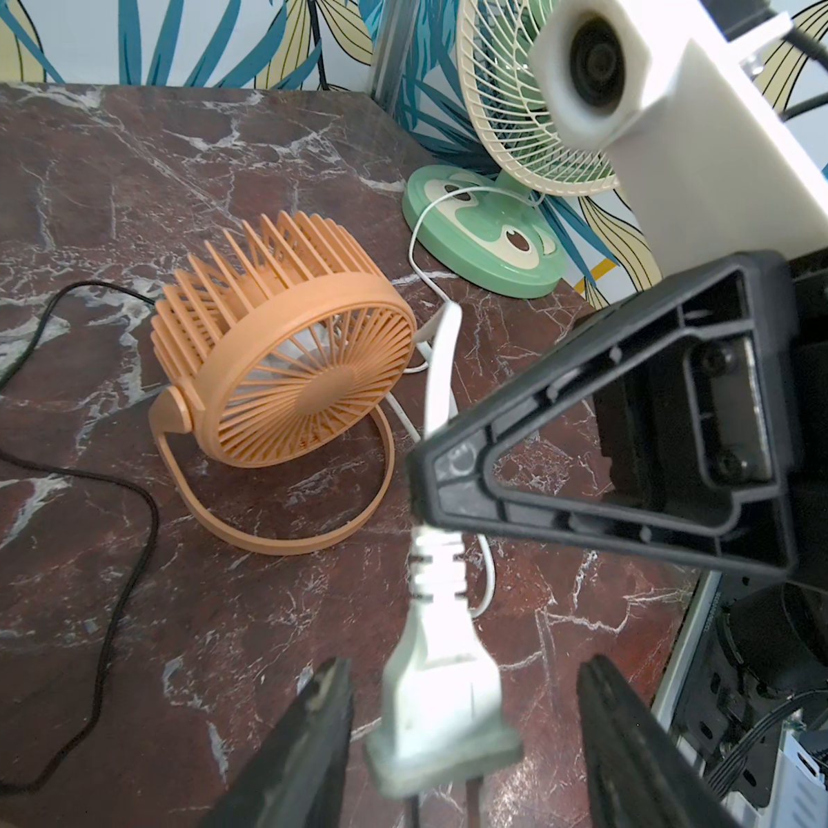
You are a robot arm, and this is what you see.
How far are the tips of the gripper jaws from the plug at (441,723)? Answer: 0.013 m
